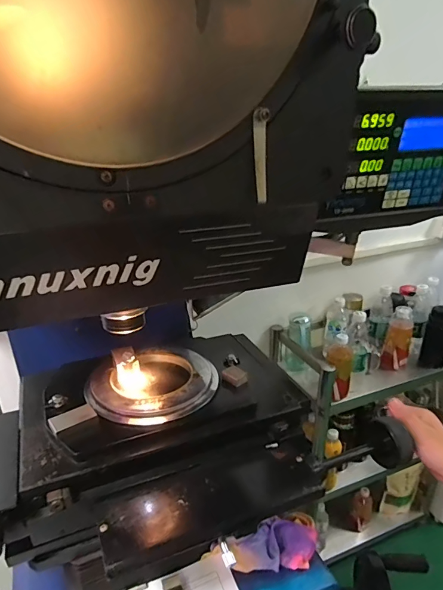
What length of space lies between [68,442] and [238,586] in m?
0.26

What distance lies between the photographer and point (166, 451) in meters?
0.41

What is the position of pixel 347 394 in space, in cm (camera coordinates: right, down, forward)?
(34.7, 27.8, 107.6)

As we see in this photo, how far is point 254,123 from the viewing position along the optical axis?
310 mm

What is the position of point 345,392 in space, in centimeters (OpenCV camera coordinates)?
(32.9, 26.2, 104.0)

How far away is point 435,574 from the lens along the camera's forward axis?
1134 mm

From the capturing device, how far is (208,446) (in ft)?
1.42

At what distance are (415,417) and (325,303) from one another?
0.82 metres

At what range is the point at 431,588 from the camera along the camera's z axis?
44.05 inches

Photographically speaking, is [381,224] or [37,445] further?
[381,224]

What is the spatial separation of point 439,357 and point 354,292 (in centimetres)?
31.3

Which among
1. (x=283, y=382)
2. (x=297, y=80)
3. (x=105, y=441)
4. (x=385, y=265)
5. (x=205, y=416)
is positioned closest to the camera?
(x=297, y=80)

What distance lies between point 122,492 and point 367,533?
132.7cm

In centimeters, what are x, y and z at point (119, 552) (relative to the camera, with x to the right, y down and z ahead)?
(-9.1, 22.9, 33.0)

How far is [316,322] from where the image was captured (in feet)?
4.28

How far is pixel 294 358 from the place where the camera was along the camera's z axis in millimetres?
1205

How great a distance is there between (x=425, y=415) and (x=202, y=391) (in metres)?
0.27

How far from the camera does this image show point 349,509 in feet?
4.55

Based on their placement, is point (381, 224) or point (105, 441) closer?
point (105, 441)

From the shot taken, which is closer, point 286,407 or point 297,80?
point 297,80

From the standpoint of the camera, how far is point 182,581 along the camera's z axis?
417 millimetres

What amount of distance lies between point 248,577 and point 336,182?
44.1cm

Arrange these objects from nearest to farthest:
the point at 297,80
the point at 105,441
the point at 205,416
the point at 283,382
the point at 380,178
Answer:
1. the point at 297,80
2. the point at 105,441
3. the point at 205,416
4. the point at 283,382
5. the point at 380,178
